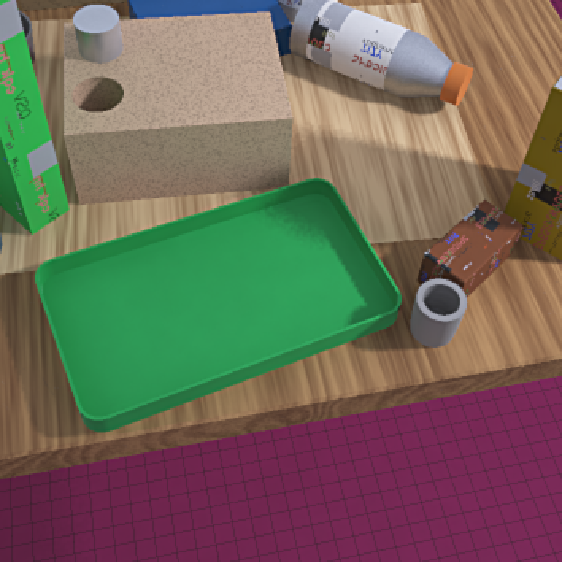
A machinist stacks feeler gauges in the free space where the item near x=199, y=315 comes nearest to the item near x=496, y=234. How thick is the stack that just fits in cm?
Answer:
About 2 centimeters.
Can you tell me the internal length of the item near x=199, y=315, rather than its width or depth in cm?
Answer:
About 20 centimeters.
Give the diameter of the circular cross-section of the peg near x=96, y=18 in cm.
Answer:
About 3 centimeters.
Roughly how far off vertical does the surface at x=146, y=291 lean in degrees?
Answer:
About 90°.
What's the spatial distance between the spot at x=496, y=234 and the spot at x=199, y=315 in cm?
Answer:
About 20 centimeters.
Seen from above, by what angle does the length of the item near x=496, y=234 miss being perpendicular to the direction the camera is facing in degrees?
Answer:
About 46°.
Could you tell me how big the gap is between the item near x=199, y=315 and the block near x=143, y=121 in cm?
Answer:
About 1 centimeter.
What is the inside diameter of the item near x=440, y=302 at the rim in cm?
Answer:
About 2 centimeters.
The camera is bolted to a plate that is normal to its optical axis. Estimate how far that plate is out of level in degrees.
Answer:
About 35°.
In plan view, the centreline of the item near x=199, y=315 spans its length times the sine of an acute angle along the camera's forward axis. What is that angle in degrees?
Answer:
About 24°.
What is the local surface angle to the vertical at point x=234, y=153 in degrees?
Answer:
About 0°.
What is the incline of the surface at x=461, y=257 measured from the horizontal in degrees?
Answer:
About 0°.
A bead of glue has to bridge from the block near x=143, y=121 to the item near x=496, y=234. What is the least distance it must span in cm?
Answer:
About 12 centimeters.
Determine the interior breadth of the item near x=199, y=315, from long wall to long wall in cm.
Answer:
About 12 centimeters.
